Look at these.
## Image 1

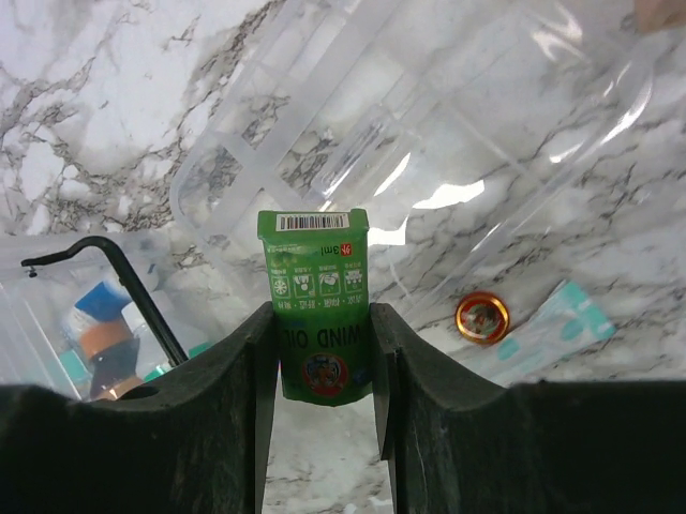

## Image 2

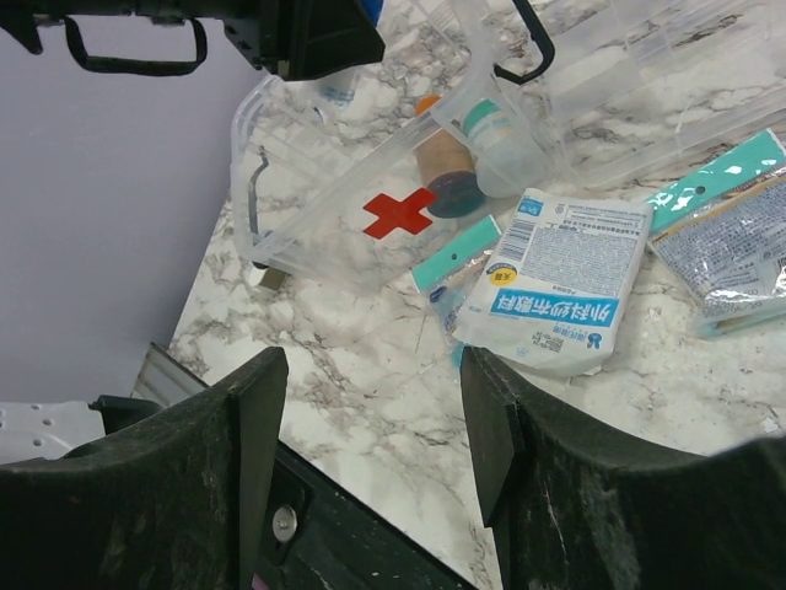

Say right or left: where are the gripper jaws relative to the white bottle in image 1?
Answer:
right
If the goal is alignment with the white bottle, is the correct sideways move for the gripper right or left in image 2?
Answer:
right
